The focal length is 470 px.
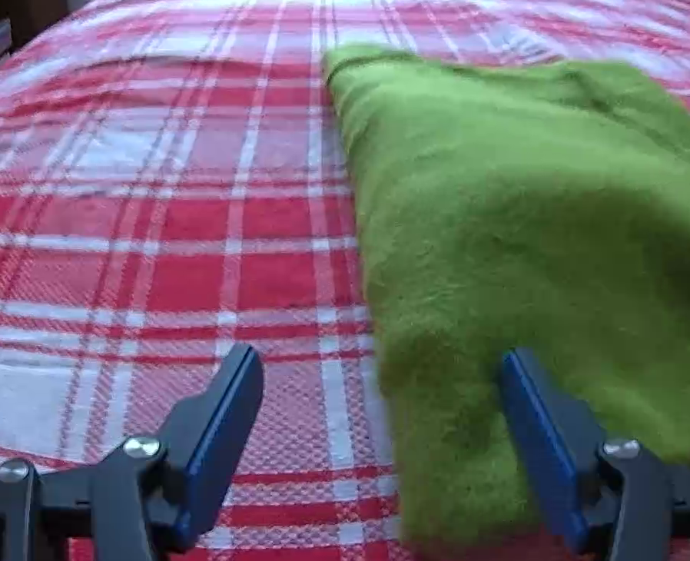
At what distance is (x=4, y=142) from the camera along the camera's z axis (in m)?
0.258

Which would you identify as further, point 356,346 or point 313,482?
point 356,346

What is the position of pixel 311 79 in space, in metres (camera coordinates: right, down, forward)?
(-0.026, -0.148, 0.327)

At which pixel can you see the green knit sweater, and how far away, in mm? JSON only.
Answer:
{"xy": [554, 234], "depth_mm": 161}

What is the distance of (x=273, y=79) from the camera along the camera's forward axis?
1.069 feet

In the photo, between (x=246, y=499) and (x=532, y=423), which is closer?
(x=532, y=423)

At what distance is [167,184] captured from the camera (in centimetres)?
23.6

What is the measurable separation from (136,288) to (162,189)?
0.225 ft

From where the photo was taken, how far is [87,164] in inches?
9.73

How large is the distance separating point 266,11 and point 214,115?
0.819 ft

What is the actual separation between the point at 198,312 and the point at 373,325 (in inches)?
2.78

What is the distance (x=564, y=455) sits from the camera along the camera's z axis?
0.076 m

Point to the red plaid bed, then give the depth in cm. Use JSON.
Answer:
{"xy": [84, 249], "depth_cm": 20.1}

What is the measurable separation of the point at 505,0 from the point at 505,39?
192 mm

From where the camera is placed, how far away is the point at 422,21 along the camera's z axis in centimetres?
44.2

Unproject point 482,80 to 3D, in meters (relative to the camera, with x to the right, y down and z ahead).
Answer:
(0.093, -0.135, 0.291)

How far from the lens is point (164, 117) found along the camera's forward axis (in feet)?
0.931

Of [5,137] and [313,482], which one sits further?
[5,137]

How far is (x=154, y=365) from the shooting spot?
16.4cm
